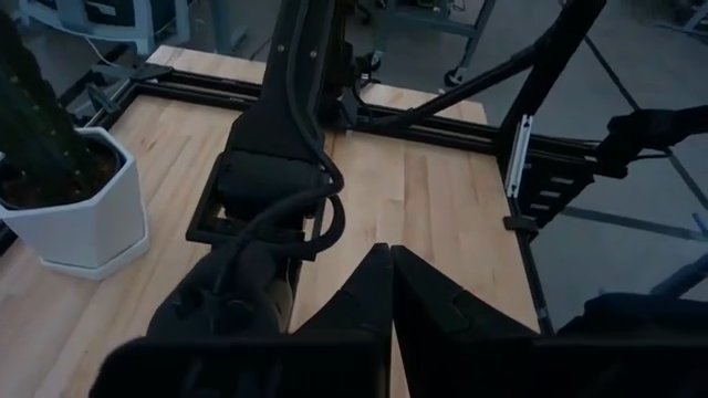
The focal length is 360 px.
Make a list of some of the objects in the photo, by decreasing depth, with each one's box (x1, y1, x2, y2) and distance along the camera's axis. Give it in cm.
- white hexagonal plant pot: [0, 127, 149, 280]; 40.0 cm
- green cactus: [0, 11, 105, 207]; 36.2 cm

